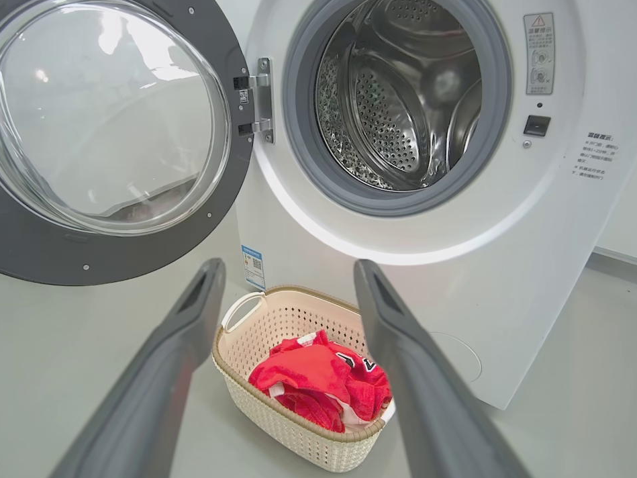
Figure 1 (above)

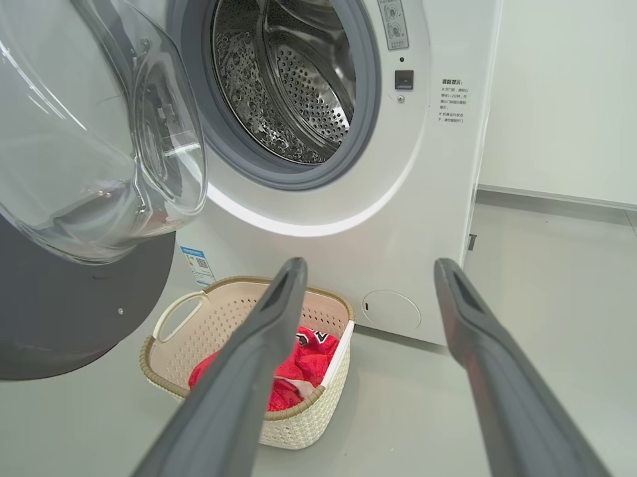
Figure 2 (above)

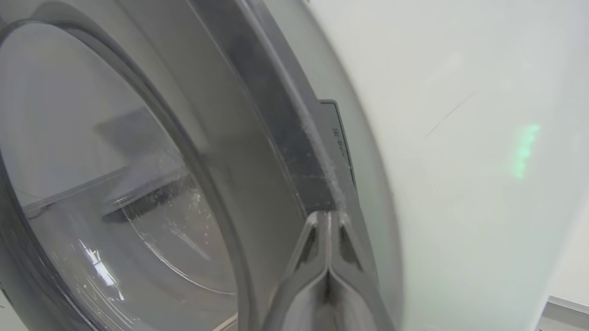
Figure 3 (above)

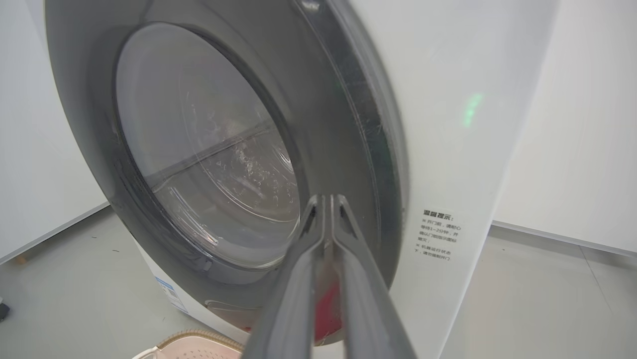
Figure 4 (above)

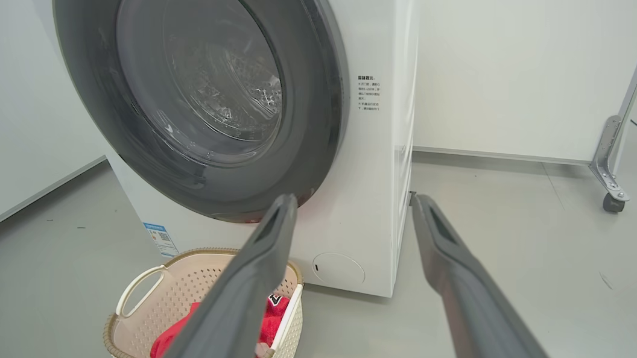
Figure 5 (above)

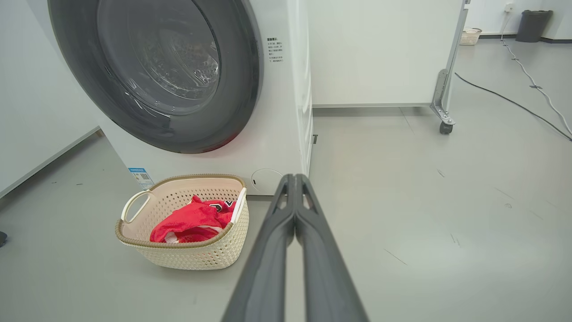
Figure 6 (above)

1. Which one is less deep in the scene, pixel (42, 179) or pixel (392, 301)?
It looks like pixel (392, 301) is nearer.
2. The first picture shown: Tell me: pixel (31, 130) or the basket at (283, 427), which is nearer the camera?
The closer one is pixel (31, 130).
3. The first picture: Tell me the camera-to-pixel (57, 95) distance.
29.1 centimetres or so.
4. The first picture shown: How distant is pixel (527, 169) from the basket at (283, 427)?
Close to 44.1 centimetres.
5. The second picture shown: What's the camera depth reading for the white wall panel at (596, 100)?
About 70.5 centimetres.
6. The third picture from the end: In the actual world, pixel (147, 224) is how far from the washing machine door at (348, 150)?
Roughly 35.3 centimetres in a straight line.
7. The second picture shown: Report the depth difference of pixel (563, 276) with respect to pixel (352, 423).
Roughly 20.7 centimetres farther from the camera.
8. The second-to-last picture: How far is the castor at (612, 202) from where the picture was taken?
It's about 74.0 centimetres away.
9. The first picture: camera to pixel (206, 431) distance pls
I'd estimate 51.8 centimetres.
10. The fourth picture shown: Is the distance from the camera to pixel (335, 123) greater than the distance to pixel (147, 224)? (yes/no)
no
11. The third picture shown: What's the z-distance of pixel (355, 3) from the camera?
Estimated at 11.7 centimetres.
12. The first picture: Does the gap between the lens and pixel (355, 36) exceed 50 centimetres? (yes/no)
yes
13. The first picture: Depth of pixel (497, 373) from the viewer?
Its depth is about 53.4 centimetres.
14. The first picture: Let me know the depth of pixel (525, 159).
The depth is 40.4 centimetres.
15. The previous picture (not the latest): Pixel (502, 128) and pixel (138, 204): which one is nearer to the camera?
It's pixel (138, 204).
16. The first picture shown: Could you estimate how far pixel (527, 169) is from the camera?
Looks like 40.6 centimetres.
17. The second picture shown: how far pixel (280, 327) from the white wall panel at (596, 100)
Estimated: 99.2 centimetres.
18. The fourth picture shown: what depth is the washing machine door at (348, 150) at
It's about 15.2 centimetres away.
